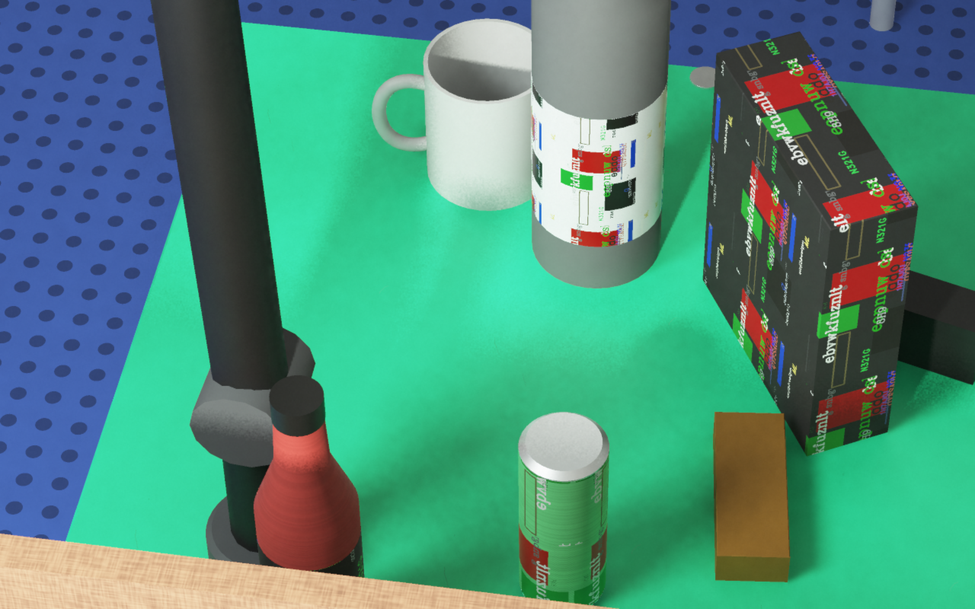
the block seen at (x=750, y=497) camera range: 1.79 meters.
closer to viewer the box seen at (x=807, y=241) vs the coin seen at (x=703, y=78): The box.
the bottle seen at (x=306, y=490) depth value: 1.61 meters.
the point at (x=963, y=20) depth from viewpoint: 3.45 meters.
lens-to-point at (x=194, y=221) distance: 1.56 meters.
Distance (the coin seen at (x=703, y=78), the point at (x=128, y=156)): 1.34 meters.
